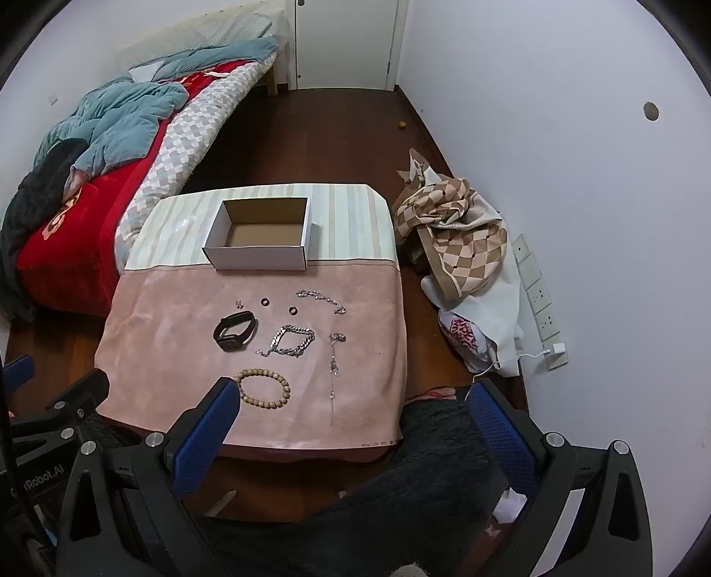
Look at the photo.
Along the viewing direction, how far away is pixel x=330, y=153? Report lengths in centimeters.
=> Estimated at 141.5 cm.
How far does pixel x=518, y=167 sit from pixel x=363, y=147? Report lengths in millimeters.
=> roughly 961 mm
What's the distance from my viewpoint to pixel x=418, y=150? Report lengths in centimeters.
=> The camera is 150.8 cm from pixel x=418, y=150.
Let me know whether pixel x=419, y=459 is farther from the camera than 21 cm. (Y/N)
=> Y
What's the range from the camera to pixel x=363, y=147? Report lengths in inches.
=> Maybe 57.8 in.
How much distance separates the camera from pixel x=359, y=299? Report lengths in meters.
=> Maybe 0.471 m.
